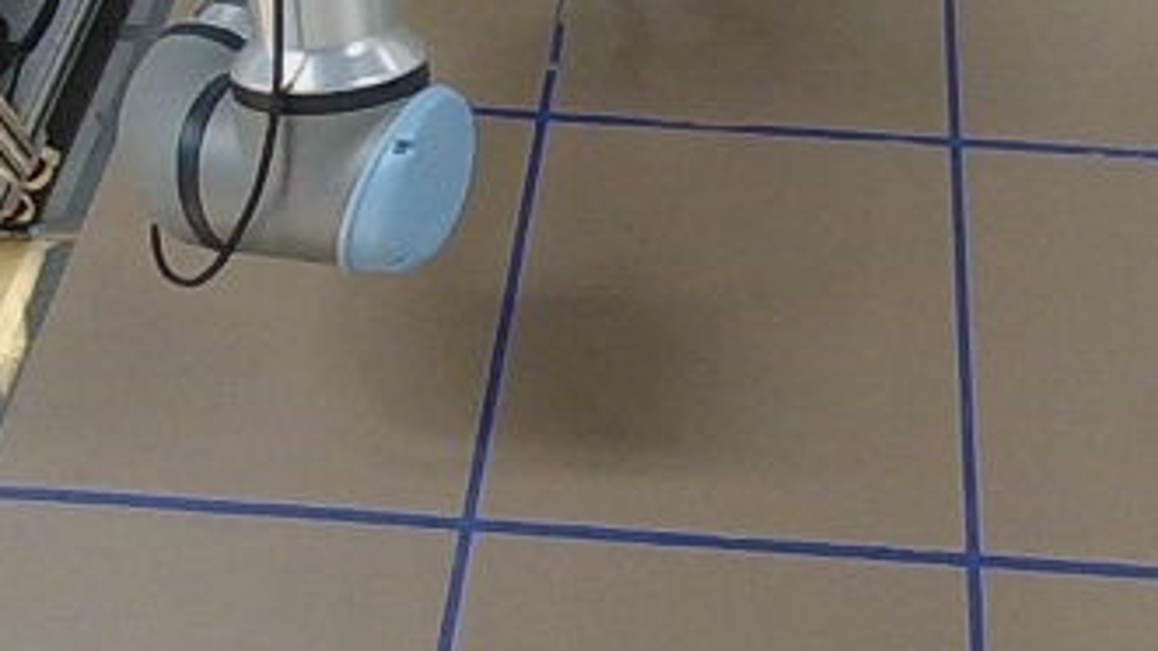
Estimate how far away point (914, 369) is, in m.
1.102
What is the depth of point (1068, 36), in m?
1.317
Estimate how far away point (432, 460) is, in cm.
105.6
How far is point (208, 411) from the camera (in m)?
1.080
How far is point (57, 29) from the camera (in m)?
2.261
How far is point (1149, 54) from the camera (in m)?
1.304
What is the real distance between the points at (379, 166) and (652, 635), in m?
0.445
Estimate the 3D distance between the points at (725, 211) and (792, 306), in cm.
11.5
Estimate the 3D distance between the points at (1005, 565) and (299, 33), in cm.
65.8
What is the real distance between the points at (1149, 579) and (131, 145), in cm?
79.8
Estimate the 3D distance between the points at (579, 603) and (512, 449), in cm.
13.9
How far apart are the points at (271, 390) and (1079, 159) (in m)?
0.760
